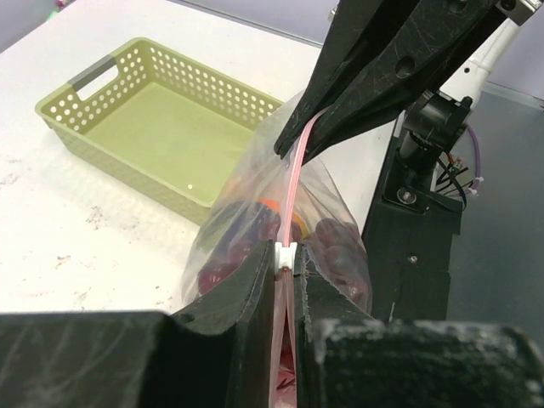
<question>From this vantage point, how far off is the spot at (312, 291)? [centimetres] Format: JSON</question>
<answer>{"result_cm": 9.1}</answer>
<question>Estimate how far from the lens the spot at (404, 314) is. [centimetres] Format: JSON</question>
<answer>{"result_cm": 45.8}</answer>
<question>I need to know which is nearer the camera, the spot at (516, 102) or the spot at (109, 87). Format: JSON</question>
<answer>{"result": "spot at (109, 87)"}</answer>
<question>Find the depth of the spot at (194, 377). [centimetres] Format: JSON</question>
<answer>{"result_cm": 4.4}</answer>
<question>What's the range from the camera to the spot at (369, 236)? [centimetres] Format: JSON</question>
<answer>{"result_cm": 52.0}</answer>
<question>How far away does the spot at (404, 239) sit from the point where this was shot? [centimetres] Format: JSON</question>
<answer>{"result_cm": 51.9}</answer>
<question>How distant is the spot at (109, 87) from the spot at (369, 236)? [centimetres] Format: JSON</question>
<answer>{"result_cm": 46.2}</answer>
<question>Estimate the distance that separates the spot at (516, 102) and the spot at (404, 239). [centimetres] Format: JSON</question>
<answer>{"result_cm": 44.2}</answer>
